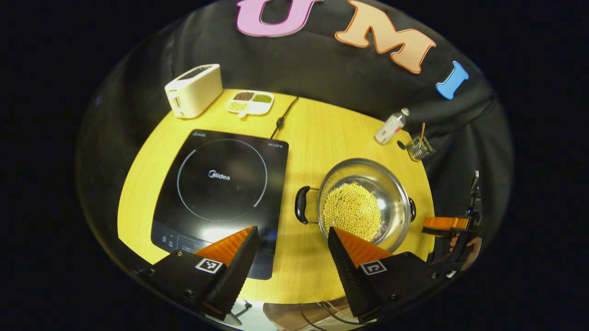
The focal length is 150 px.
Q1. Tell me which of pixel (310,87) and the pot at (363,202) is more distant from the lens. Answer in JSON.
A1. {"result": "pixel (310,87)"}

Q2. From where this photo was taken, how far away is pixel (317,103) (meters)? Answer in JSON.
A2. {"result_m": 0.557}

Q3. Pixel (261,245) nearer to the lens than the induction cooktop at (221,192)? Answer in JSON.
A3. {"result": true}

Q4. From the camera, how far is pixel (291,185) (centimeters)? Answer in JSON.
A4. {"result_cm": 34.2}

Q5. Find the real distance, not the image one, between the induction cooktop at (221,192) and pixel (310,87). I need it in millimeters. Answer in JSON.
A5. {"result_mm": 511}

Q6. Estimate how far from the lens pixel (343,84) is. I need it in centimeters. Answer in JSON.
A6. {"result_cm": 44.8}

